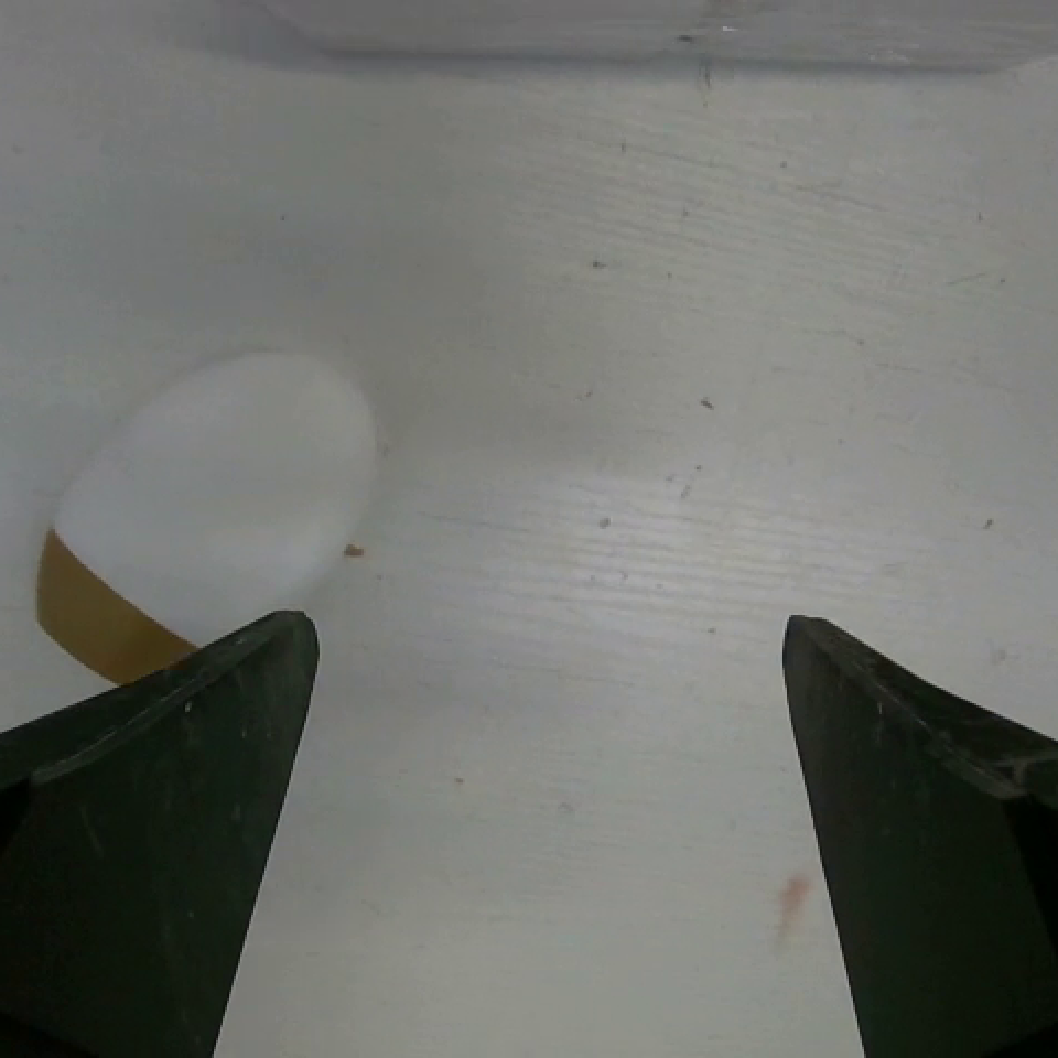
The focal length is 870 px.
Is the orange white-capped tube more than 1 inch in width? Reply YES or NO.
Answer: YES
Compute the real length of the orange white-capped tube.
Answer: ~4.0 inches
